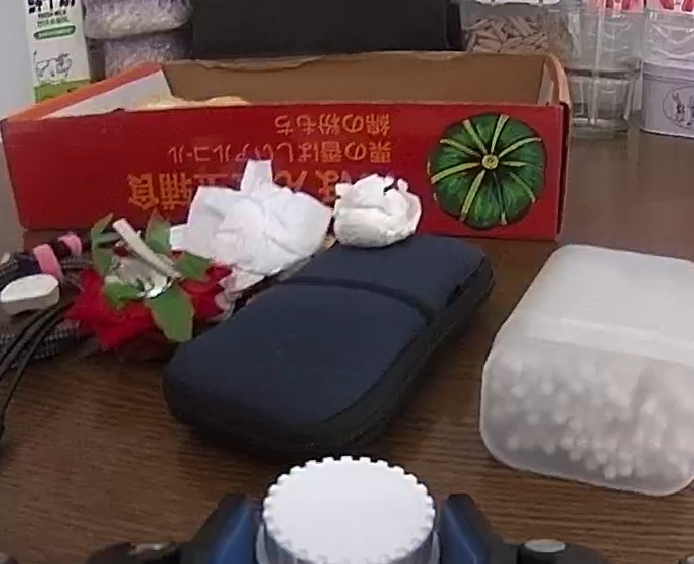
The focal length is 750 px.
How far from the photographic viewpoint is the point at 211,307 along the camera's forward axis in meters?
0.281

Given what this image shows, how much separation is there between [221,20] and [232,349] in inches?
22.17

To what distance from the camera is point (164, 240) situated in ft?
0.983

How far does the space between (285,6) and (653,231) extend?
443 mm

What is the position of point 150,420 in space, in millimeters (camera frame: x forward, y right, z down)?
(245, -67, 46)

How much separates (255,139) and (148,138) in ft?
0.204

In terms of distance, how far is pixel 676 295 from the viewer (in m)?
0.218

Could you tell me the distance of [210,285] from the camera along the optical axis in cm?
28.2

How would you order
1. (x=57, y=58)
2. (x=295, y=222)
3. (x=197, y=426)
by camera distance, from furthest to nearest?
(x=57, y=58) > (x=295, y=222) > (x=197, y=426)

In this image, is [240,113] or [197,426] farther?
[240,113]

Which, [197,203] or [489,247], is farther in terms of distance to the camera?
[489,247]

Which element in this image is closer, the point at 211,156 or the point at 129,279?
the point at 129,279

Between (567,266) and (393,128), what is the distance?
0.154 meters

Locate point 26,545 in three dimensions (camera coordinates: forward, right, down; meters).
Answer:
(0.188, -0.091, 0.073)

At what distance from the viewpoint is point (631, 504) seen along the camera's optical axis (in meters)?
0.193

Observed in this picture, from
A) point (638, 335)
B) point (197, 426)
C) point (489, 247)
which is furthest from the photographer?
point (489, 247)

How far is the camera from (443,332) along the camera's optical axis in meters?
0.257

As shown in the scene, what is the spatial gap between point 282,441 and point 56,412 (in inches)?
3.83

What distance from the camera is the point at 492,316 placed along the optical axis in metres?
0.301

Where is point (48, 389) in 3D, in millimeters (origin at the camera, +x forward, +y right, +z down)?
(265, -113, 39)

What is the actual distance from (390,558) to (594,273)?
5.56 inches

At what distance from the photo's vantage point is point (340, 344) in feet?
0.753

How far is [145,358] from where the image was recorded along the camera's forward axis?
28.2 cm
